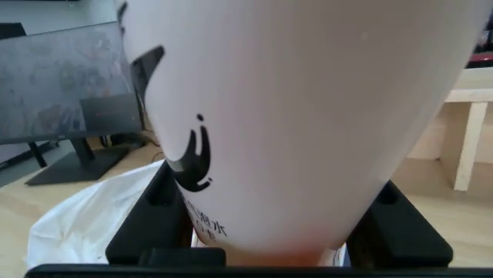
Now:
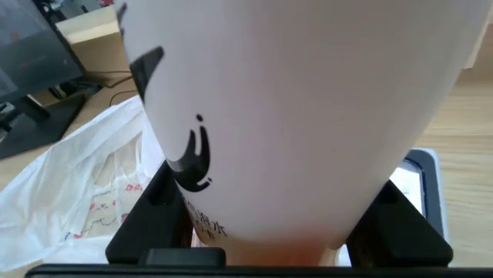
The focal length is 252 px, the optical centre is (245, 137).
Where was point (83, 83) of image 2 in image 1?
[131, 138]
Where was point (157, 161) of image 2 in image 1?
hidden
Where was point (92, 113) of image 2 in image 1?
[135, 163]
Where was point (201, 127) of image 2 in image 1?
on the gripper
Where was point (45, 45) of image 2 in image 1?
[124, 103]
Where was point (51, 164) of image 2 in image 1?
[101, 193]
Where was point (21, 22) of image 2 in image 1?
[116, 84]
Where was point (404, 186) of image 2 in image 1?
hidden
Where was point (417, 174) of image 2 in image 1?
hidden
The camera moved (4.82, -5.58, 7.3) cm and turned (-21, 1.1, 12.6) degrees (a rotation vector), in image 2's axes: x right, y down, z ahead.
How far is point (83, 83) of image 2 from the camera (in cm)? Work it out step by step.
Match in image 1: (131, 138)
Lens distortion: small
Corrected for the turn = (131, 138) rotated by (21, -1.1, -12.6) degrees = (112, 70)
Shift in x = 112 − 83 = 29 px
Pixels from centre = 112 − 245 = -133 px
Depth = (focal length × move right − pixels from centre × move ahead) / shift = (252 × 4.82 − (-133) × 7.3) / 29 = (1214.64 − (-970.9)) / 29 = 2185.54 / 29 = 75.4 cm
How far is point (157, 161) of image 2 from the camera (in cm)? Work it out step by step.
Match in image 1: hidden, so can't triangulate
Depth by eye ≈ 36.5 cm
